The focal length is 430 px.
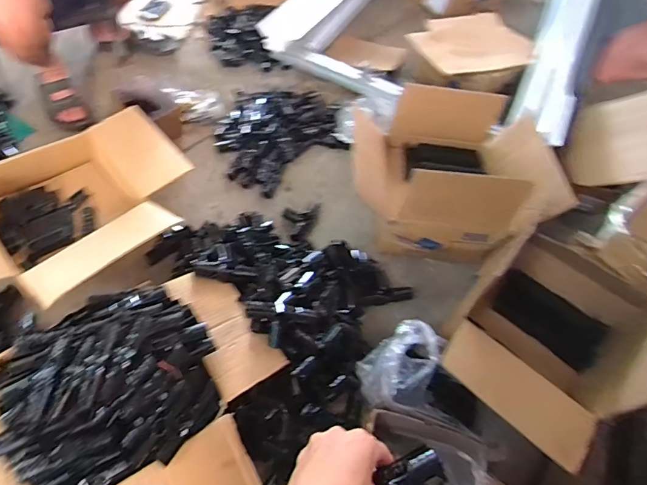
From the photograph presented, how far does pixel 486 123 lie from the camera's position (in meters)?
1.213

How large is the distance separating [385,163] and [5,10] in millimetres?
967

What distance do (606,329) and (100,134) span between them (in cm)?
124.4

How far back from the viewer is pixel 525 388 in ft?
2.708

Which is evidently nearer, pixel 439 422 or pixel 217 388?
pixel 217 388

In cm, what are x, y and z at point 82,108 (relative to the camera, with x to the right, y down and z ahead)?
(-72.6, -40.2, 119.3)

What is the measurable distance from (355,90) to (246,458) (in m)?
1.096

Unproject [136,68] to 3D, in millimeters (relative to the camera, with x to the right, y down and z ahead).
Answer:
(-645, -599, 1399)

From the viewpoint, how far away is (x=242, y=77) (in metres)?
1.516

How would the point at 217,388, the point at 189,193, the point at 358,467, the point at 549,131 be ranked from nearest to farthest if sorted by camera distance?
the point at 358,467 → the point at 217,388 → the point at 189,193 → the point at 549,131

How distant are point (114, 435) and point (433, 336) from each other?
23.81 inches

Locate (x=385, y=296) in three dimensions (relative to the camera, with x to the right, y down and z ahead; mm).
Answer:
(138, 129, 1061)

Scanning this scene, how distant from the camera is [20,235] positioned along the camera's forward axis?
0.876 m

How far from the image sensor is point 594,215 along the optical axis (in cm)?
119.8

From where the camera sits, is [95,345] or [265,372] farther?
[265,372]

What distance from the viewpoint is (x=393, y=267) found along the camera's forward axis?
3.627 ft

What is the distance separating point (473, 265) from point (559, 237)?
363mm

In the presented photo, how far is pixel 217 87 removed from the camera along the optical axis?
4.849 feet

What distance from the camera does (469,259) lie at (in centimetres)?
110.8

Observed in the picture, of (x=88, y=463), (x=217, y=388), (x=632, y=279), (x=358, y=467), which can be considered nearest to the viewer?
(x=358, y=467)

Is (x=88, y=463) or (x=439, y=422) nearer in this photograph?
(x=88, y=463)

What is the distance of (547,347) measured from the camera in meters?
1.049

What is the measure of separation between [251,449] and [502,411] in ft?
1.450
